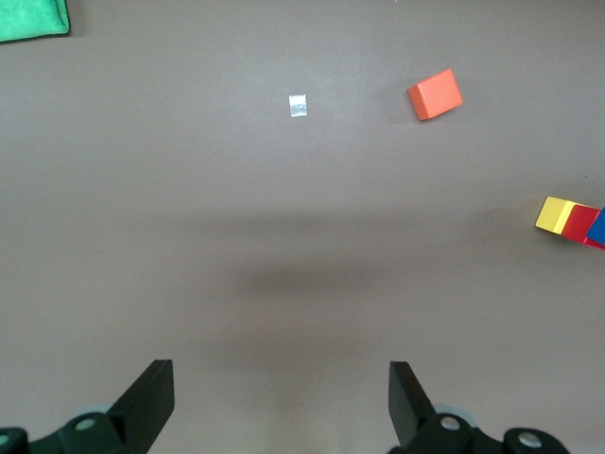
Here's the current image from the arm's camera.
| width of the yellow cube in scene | 0.043 m. |
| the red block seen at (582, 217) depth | 0.496 m. |
